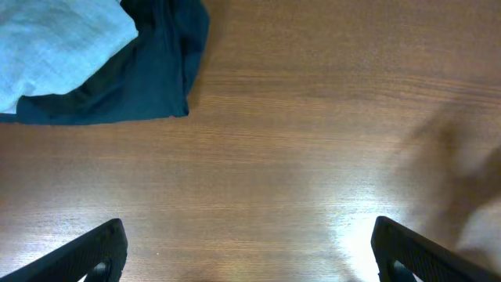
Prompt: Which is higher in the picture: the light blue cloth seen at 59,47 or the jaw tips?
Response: the light blue cloth seen at 59,47

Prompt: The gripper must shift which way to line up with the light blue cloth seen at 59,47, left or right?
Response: left

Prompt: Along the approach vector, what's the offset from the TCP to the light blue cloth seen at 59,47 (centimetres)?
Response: 17.4 centimetres

